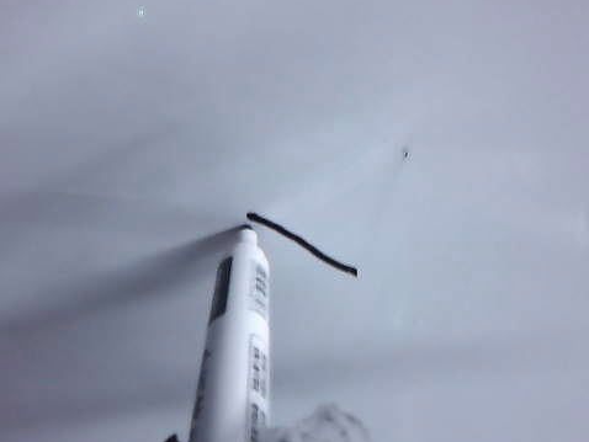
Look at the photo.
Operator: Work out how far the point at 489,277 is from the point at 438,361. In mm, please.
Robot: About 38 mm.
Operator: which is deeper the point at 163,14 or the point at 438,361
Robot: The point at 438,361.
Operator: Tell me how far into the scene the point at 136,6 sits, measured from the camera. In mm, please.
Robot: About 164 mm.
